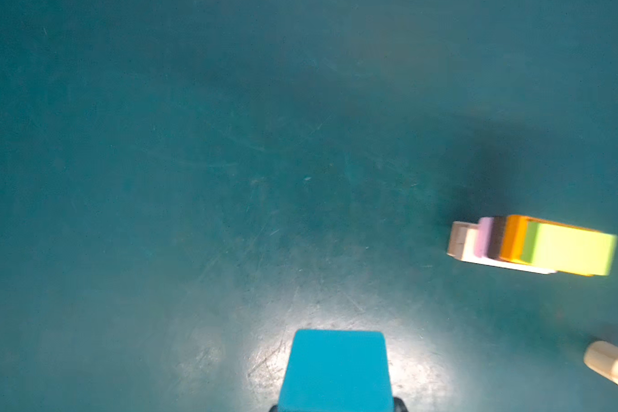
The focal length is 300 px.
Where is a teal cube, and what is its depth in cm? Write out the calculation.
Location: (335, 406)
Edges: (278, 407), (393, 407)
Apparent size = 393 − 278 = 115 px
True size ≈ 3.0 cm
Depth = focal length × true size ÷ apparent size = 300 × 3.0 ÷ 115 = 7.8 cm
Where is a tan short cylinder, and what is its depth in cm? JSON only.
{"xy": [609, 361], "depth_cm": 28.8}
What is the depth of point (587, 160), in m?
0.285
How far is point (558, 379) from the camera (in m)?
0.316
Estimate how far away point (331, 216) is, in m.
0.270
